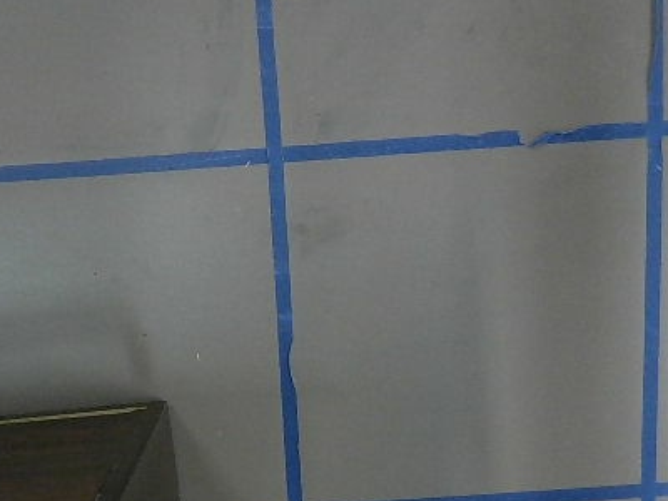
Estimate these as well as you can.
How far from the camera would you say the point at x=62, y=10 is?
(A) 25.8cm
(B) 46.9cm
B

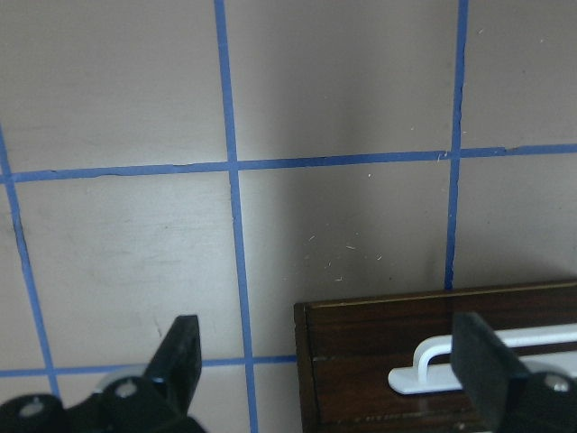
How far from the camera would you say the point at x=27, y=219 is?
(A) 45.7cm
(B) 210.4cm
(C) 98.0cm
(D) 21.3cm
A

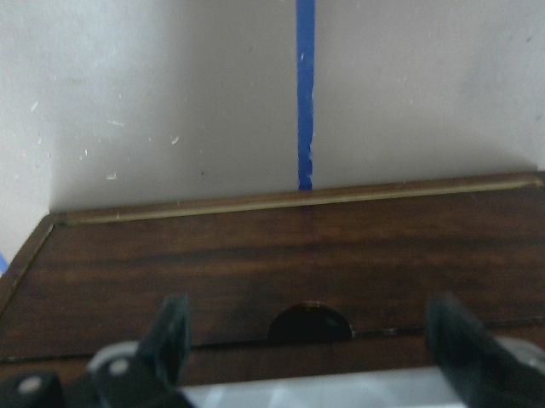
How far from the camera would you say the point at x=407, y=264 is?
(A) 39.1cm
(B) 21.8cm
B

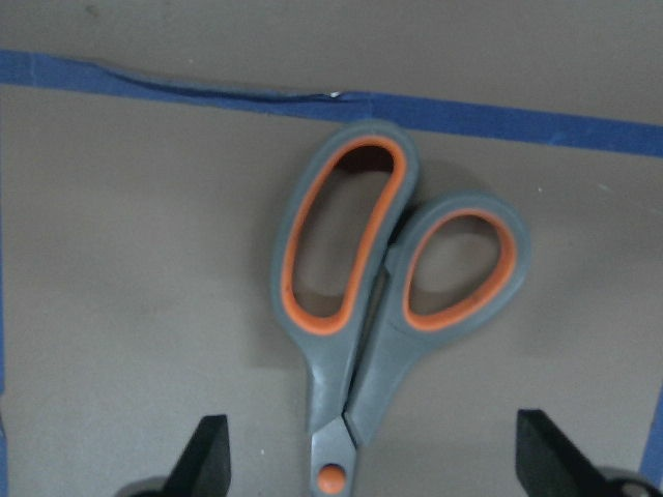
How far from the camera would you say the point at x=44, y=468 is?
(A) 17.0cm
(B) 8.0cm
A

